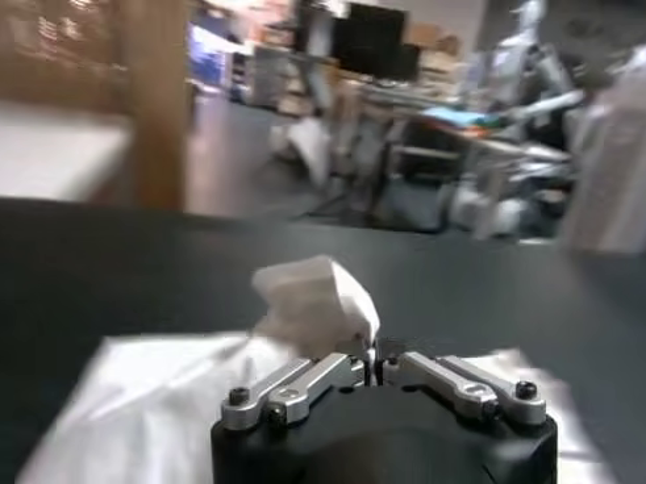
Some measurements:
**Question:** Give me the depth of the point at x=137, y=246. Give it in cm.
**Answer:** That's 52.8 cm.

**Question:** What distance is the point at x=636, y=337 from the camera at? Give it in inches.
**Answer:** I'd say 20.2 in.

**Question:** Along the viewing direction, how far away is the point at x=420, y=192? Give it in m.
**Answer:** 3.669 m.

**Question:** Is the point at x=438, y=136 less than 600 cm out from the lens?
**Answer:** Yes.

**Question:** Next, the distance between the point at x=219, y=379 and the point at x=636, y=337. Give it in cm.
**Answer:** Around 50.1 cm, point to point.

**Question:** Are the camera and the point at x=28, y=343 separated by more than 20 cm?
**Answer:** Yes.

